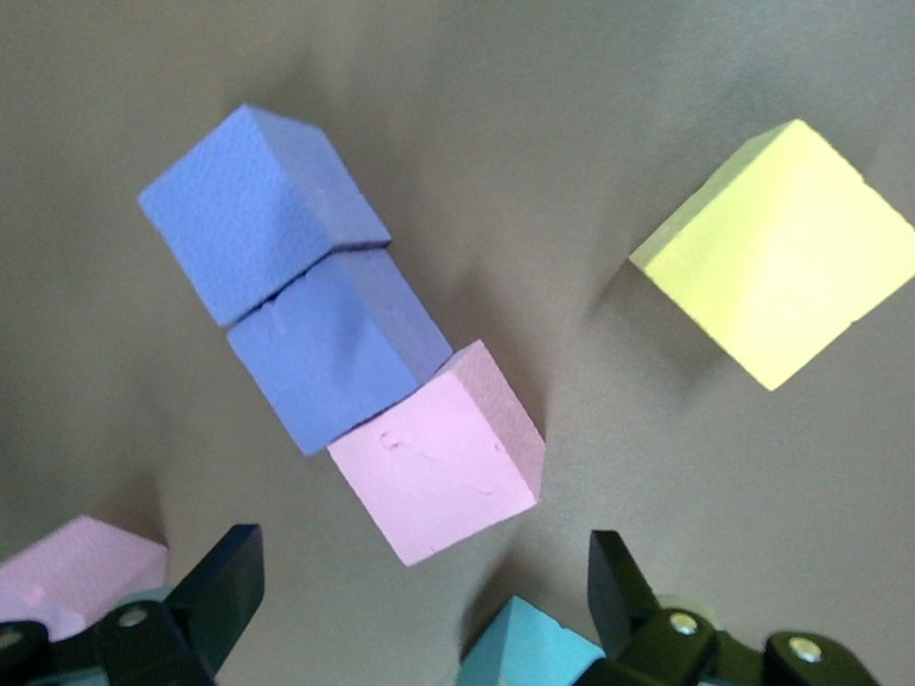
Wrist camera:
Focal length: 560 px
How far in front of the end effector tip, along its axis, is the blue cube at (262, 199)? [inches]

1.8 inches

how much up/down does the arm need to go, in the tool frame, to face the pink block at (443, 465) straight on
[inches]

up by 0.5 inches

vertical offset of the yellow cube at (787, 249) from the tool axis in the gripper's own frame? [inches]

up by 3.6 inches

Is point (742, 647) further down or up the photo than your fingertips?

down

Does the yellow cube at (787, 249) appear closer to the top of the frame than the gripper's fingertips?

yes

